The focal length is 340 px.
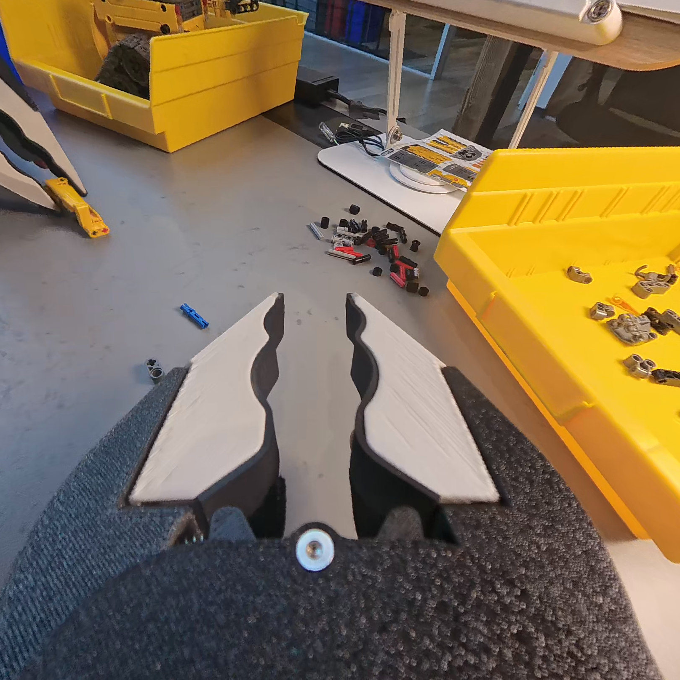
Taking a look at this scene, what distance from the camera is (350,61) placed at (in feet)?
11.598

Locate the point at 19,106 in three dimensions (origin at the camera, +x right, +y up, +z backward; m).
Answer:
(-0.248, 0.180, -0.240)

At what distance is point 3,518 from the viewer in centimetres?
13.9

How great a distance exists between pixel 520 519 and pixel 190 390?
0.246ft

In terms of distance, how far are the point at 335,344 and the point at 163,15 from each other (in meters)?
0.404

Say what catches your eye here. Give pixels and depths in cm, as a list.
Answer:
- blue pin [194, 316]: 21.9 cm
- small grey connector [154, 368]: 18.7 cm
- yellow bin [527, 197]: 24.0 cm

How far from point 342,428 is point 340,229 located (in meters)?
0.190

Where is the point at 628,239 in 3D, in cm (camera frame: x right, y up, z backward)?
(25.6, 9.0, -32.0)

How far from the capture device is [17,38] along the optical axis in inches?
13.23

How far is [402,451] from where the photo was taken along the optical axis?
7.3cm

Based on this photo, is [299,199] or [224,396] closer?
[224,396]

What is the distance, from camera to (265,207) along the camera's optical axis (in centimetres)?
32.1

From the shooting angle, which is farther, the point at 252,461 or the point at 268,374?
the point at 268,374

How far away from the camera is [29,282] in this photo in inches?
8.66

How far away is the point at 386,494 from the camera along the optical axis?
0.073m

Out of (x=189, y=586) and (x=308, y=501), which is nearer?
(x=189, y=586)

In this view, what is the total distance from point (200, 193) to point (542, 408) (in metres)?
0.335

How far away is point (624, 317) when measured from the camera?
0.266m
